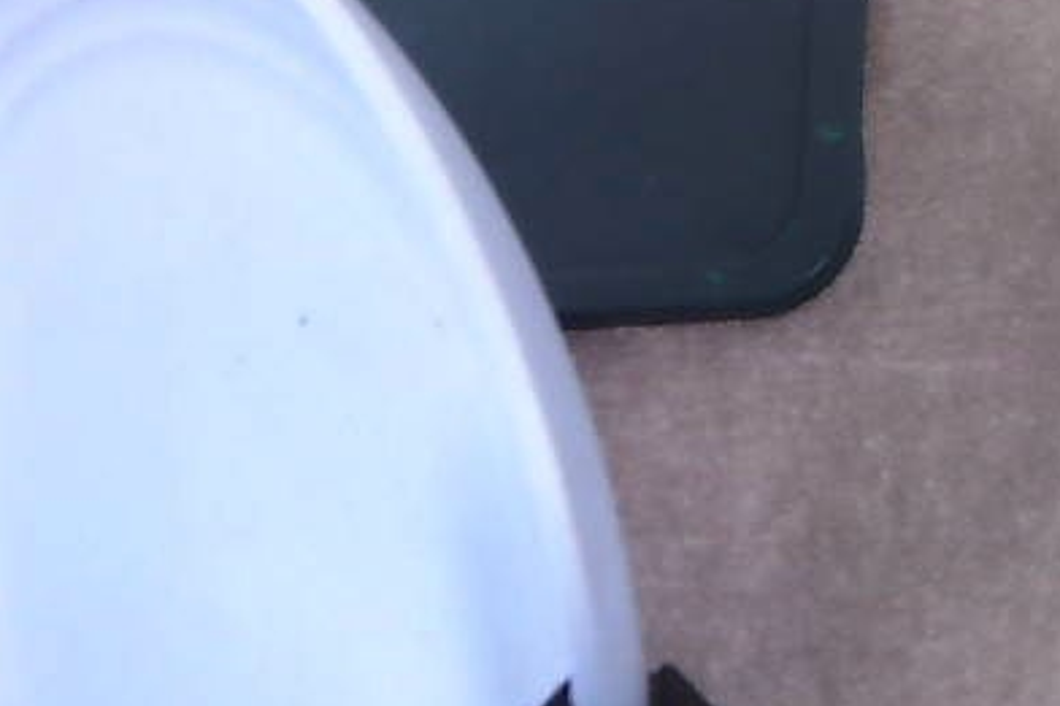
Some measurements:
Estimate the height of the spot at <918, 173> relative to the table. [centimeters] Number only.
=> 0.0
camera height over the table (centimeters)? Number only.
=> 24.6
